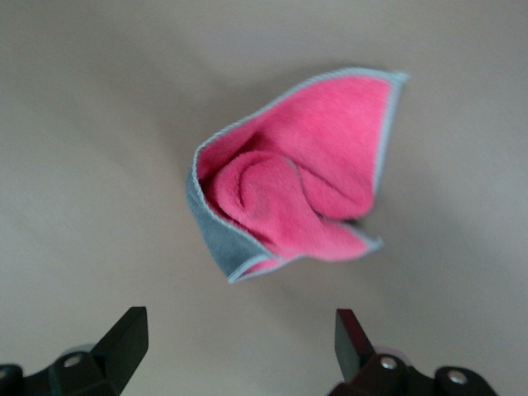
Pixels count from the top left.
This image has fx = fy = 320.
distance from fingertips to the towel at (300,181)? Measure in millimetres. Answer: 100 millimetres.
